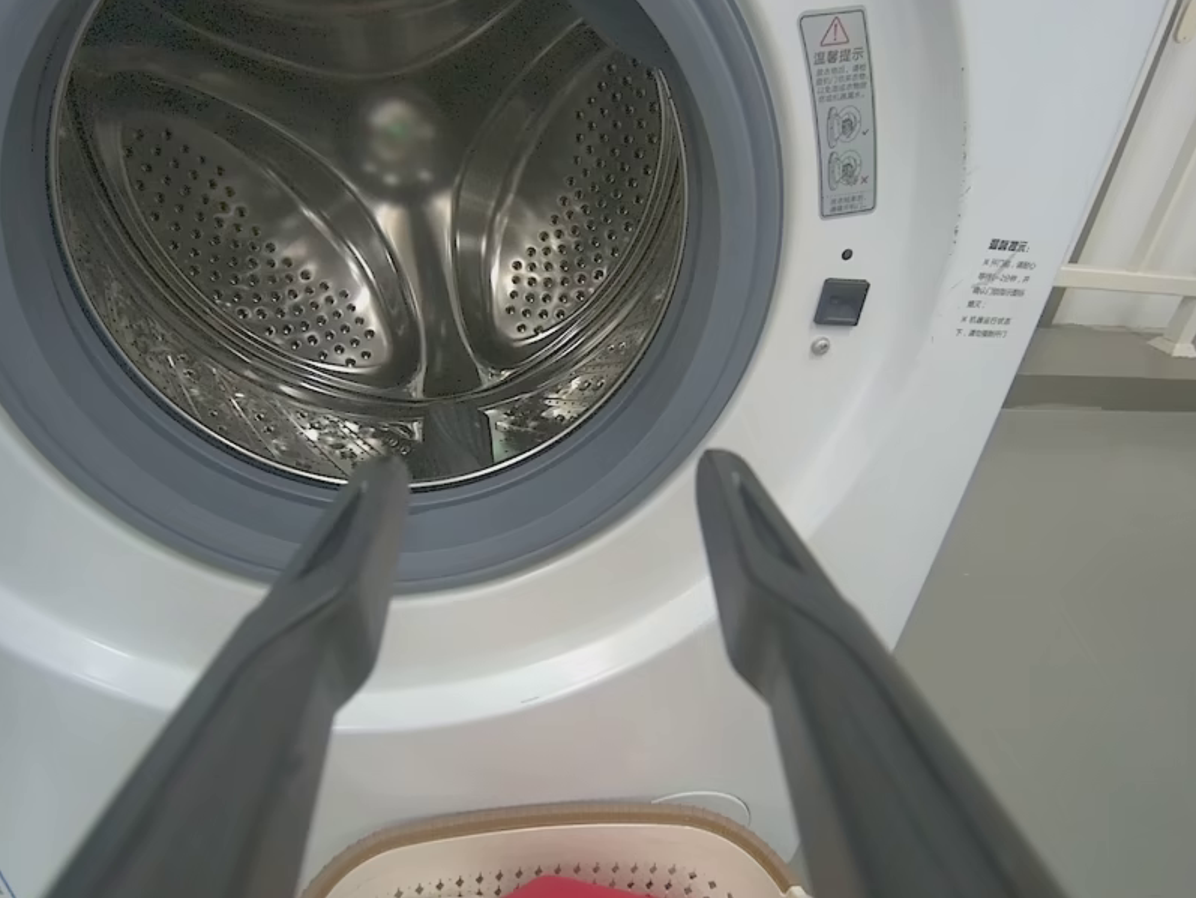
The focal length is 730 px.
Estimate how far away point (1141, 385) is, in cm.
136.9
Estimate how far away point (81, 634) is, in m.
0.332
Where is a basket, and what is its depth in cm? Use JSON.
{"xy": [665, 850], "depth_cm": 43.2}
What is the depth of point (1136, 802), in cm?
61.3
